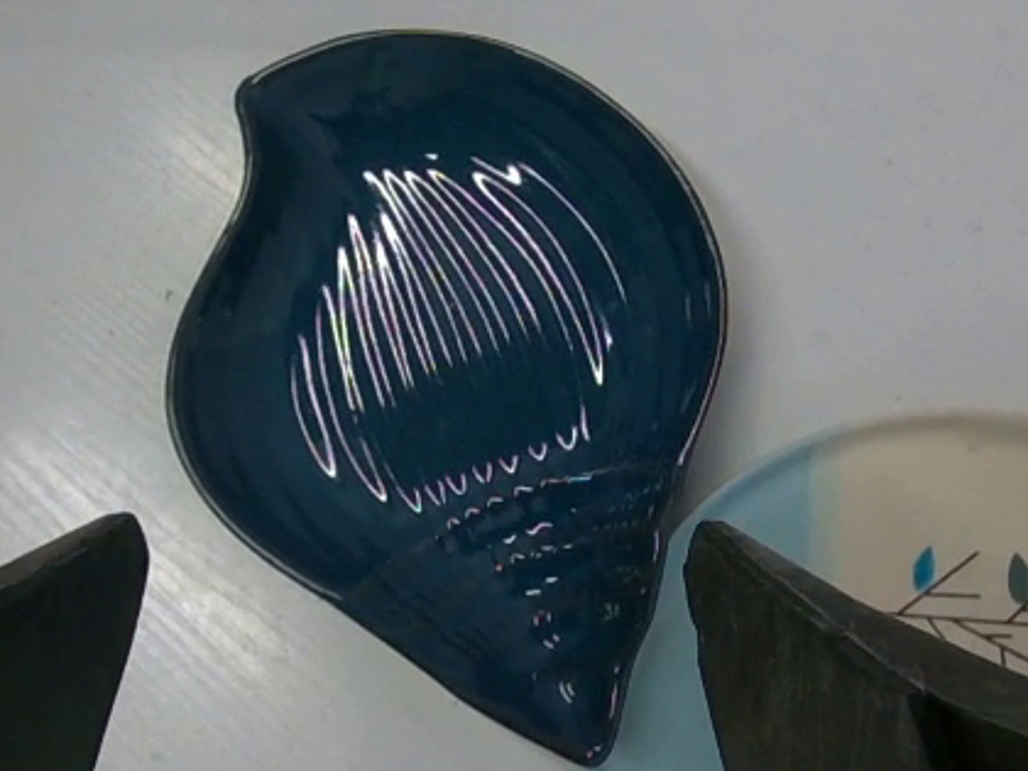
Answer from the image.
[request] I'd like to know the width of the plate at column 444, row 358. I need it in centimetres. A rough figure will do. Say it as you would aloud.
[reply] Fifteen centimetres.
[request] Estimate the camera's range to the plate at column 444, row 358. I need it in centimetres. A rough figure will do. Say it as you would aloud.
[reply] Twenty-seven centimetres.
